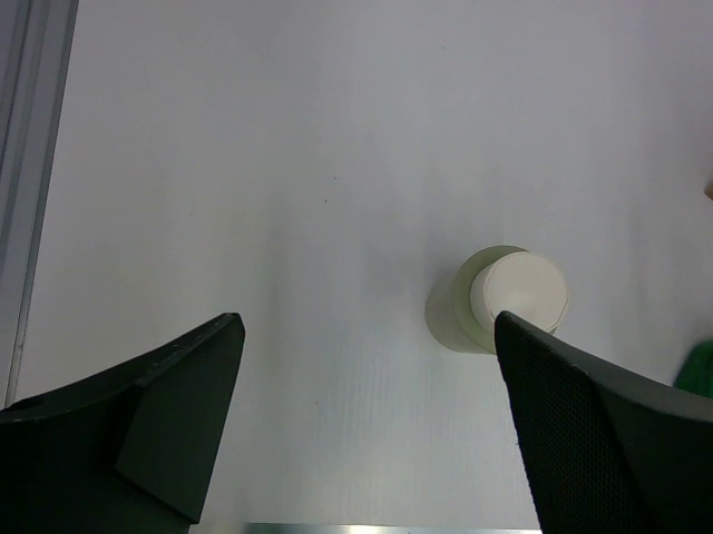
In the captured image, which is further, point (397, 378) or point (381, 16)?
point (381, 16)

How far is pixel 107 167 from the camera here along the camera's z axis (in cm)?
41.0

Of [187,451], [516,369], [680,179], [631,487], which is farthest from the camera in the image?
[680,179]

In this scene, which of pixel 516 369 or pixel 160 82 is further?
pixel 160 82

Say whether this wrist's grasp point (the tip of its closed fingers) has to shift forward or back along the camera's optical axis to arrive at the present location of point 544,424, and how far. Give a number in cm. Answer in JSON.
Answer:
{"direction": "back", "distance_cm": 4.3}

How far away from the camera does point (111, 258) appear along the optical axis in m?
0.39

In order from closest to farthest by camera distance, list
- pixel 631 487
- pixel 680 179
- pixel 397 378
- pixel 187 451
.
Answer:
pixel 631 487 < pixel 187 451 < pixel 397 378 < pixel 680 179

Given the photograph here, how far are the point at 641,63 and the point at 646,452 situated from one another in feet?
1.61

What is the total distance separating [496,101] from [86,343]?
441 mm

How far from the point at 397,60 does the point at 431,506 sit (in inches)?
16.22

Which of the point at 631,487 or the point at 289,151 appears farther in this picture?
the point at 289,151

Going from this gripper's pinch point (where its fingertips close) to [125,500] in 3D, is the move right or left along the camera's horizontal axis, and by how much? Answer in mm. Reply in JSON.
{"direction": "left", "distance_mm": 45}

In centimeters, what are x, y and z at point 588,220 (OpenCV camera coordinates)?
(21.1, -4.4, 40.2)

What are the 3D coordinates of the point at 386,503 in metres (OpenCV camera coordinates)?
(0.020, 0.196, 0.359)

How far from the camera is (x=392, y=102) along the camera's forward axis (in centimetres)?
42.2

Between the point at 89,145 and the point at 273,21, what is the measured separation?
218 mm

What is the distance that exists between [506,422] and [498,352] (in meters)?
0.26

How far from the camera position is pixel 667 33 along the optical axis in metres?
0.44

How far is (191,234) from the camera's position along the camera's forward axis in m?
0.40

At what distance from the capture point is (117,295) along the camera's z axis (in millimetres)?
388

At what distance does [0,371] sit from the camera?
37.9cm

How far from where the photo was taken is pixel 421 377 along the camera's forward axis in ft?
1.24

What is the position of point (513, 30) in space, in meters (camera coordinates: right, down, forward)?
(0.153, -0.241, 0.437)

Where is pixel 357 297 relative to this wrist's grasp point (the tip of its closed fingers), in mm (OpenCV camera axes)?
(-6, 7, 240)

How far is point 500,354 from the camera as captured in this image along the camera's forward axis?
0.14m

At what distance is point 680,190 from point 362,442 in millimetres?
375

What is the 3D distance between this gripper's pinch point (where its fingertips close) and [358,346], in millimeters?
238
